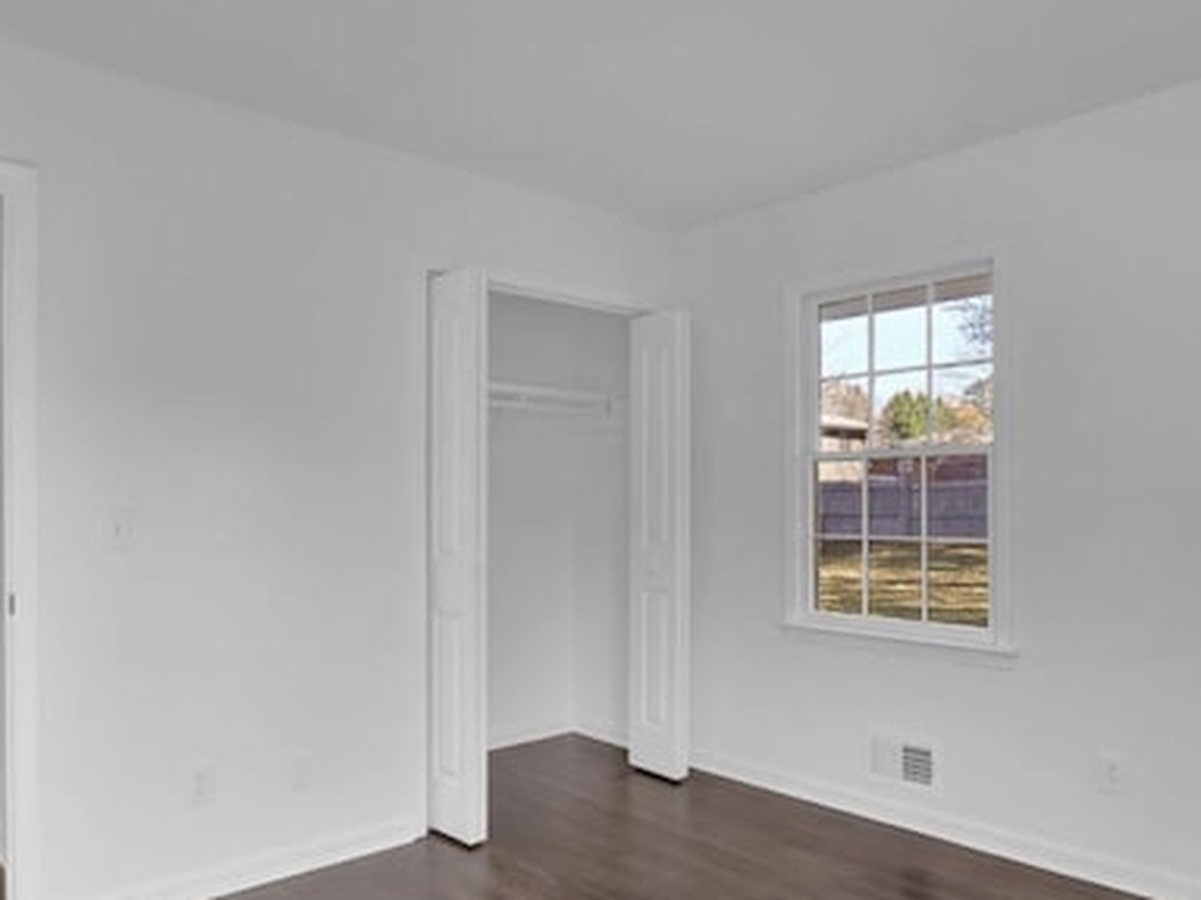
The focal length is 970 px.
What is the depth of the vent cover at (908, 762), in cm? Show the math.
Edge pixels: (871, 755), (937, 770)
Real size ≈ 27.9 cm
Size in pixels = √((937 - 871)² + (770 - 755)²) = 68 px
Depth = focal length · real size / size in pixels = 970 · 27.9 / 68 = 398.0 cm
